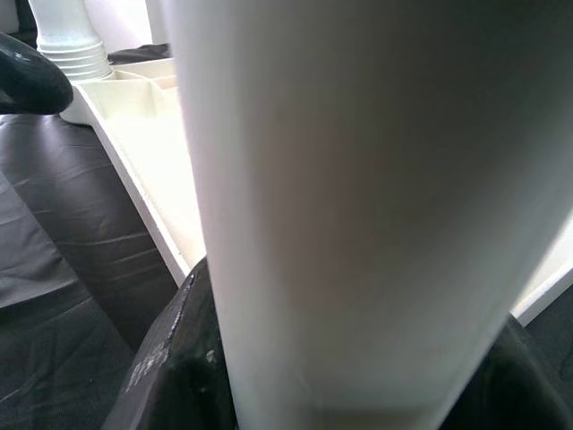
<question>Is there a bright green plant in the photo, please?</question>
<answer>No, there isn't.</answer>
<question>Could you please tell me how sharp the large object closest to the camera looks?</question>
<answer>Soft and blurry</answer>
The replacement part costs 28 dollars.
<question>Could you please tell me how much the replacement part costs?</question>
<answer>28 dollars</answer>
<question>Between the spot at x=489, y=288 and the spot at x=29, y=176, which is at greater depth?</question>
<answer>spot at x=29, y=176</answer>
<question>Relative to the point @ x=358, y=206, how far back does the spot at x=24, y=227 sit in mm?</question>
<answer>167</answer>
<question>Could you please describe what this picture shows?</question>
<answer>A large, smooth white object fills the middle of the view between dark gripper parts, with a white plastic rack-like piece and a black surface behind it.</answer>
